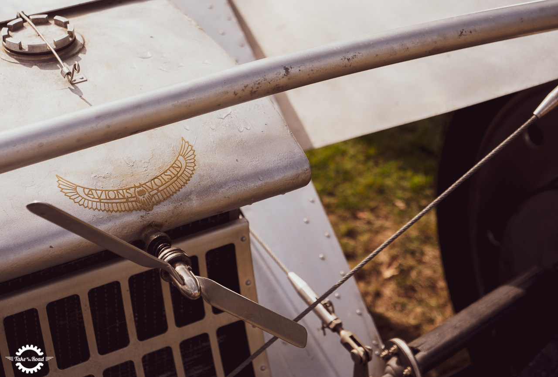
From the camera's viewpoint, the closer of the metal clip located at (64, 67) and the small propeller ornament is the small propeller ornament.
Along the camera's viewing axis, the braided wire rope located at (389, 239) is 86.1 cm out.
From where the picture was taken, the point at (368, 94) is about 109.8 cm away.
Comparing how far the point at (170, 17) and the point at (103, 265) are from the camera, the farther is the point at (170, 17).
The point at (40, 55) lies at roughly 83.5 cm from the camera.
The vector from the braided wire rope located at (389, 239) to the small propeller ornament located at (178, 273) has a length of 27.0 cm.
